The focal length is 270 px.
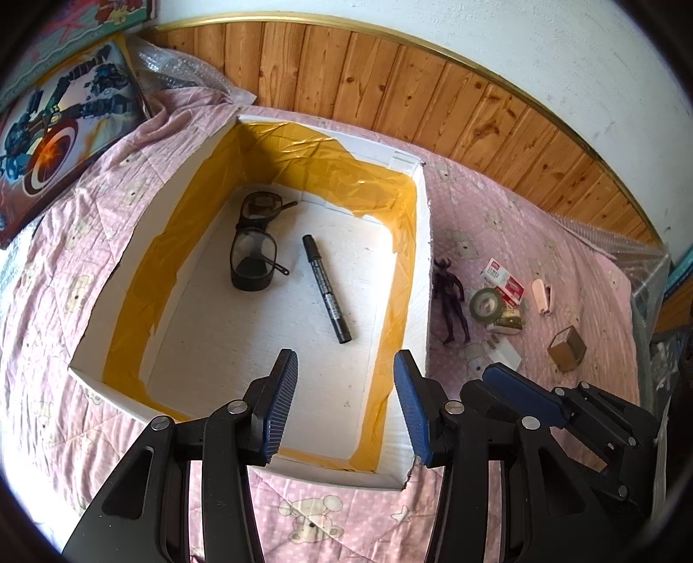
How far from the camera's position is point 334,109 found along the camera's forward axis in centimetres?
48.1

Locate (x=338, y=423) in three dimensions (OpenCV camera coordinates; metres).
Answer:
(-0.004, 0.130, 0.232)

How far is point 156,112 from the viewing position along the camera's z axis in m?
0.37

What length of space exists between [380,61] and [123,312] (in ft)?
1.80

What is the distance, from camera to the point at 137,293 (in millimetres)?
177

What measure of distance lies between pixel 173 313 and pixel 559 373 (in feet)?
1.79

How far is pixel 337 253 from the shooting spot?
326 millimetres

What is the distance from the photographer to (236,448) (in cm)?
6.0

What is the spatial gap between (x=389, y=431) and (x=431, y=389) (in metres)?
0.10

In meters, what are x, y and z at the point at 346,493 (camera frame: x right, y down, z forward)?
(0.004, 0.196, 0.198)

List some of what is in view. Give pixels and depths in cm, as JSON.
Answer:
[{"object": "box", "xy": [422, 277], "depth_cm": 19.0}, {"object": "pen", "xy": [326, 288], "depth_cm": 28.8}]

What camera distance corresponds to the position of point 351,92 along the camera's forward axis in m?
0.44

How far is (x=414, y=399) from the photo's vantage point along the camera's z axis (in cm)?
8.4

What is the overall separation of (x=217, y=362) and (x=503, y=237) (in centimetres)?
48.7

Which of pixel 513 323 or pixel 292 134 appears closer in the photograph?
pixel 292 134

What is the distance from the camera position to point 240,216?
0.954ft

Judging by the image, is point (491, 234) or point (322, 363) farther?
point (491, 234)

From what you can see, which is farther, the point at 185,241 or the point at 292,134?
the point at 292,134
